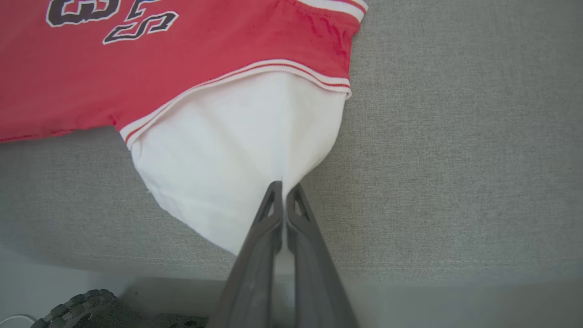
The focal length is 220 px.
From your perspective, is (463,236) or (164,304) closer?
(463,236)

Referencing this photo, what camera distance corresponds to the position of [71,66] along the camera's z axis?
17.9cm

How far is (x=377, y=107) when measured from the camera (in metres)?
0.165

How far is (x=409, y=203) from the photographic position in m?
0.157

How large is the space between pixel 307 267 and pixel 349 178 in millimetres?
108

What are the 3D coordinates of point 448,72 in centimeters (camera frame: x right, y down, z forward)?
(11.9, -6.8, 16.5)

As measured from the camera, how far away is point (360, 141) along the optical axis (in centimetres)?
16.4

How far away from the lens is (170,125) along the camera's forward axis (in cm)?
15.2

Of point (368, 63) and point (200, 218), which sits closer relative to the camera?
point (200, 218)

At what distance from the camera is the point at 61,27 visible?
0.187 metres

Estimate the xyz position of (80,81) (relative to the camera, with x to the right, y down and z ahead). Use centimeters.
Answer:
(-17.1, -6.7, 17.4)

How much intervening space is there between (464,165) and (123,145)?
26.2 centimetres

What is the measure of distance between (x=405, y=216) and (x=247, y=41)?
16.9 centimetres

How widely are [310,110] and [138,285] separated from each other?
0.195 metres

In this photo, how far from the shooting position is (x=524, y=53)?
163mm

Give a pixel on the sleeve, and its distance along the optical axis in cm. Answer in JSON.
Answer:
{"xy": [227, 160], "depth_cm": 14.2}

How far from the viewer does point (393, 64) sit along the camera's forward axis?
6.61 inches
